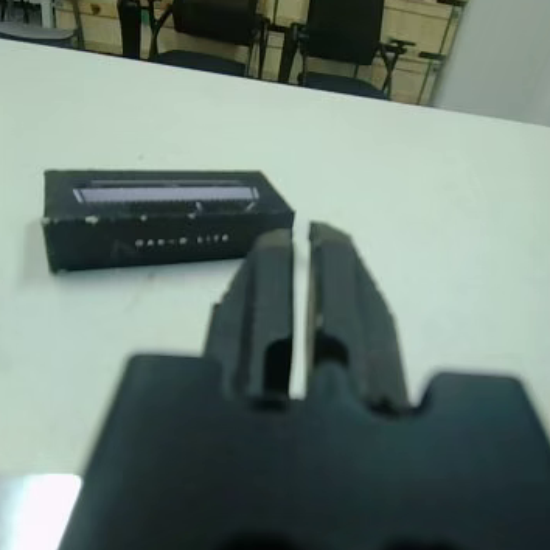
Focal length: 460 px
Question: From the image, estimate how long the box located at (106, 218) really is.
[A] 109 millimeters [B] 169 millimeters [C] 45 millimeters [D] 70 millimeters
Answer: A

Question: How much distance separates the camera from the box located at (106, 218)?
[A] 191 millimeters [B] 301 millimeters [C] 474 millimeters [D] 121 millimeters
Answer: A

